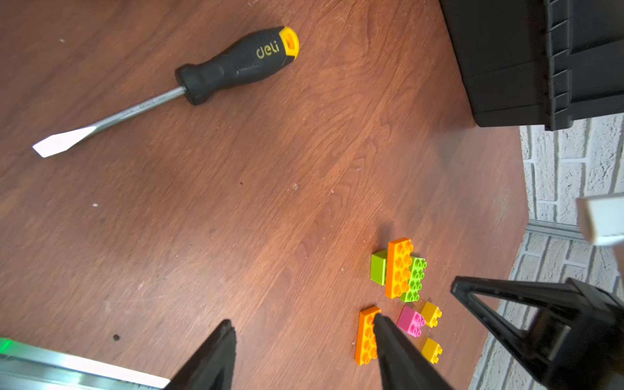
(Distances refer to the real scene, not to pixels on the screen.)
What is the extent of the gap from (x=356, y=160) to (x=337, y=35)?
11.5 cm

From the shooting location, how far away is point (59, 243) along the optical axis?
0.123 metres

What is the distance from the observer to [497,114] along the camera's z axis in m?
0.367

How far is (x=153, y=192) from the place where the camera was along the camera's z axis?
5.68 inches

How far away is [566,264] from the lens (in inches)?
27.16

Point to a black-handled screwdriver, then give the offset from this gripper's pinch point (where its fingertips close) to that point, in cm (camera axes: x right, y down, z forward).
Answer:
(236, 64), offset (-4.6, -13.2, 4.6)

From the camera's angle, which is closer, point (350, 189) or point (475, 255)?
point (350, 189)

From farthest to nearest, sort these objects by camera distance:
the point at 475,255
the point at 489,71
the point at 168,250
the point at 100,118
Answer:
the point at 475,255 > the point at 489,71 > the point at 168,250 > the point at 100,118

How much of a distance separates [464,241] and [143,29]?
1.767 feet

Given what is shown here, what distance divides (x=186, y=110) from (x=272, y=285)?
15.1cm

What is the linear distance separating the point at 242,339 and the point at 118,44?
21.9 cm

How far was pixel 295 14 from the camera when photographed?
0.603ft

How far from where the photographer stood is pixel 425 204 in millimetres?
334

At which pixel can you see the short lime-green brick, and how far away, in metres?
[378, 267], 0.271 metres

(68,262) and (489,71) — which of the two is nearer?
(68,262)

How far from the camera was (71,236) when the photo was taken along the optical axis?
0.412ft

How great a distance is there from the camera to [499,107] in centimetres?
35.6

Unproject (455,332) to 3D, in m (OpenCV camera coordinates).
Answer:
(0.314, 0.265, 0.462)

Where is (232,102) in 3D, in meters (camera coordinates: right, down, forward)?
(-0.057, -0.068, 0.164)
